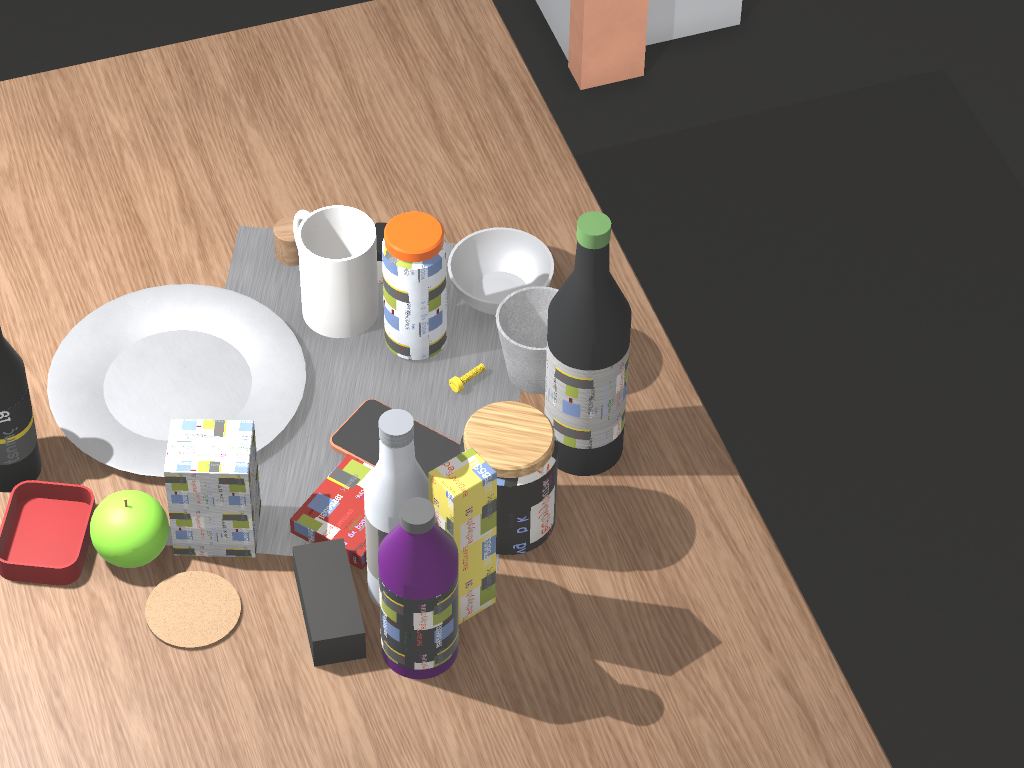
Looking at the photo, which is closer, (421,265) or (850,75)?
(421,265)

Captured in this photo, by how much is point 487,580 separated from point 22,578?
16.81 inches

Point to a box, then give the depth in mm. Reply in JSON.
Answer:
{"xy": [469, 525], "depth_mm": 2435}

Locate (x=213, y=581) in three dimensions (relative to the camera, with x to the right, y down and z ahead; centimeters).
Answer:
(-27.3, 18.1, 255.6)

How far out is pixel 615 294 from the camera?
250.5 centimetres

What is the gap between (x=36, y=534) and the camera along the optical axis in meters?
2.591

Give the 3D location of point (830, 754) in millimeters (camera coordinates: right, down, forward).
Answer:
(278, 324, 2444)

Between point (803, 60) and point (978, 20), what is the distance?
30.1 cm

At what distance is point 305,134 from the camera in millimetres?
2956

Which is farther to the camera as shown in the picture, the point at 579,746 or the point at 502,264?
the point at 502,264

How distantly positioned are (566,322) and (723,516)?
25.8 centimetres

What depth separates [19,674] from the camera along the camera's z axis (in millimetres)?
2489

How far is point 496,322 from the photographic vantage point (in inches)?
105.29

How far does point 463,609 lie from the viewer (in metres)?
2.519

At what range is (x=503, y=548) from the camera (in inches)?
101.19

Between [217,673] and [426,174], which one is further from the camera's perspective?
[426,174]

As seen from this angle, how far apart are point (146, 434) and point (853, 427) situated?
1.448 metres

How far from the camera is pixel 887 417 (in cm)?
387.6
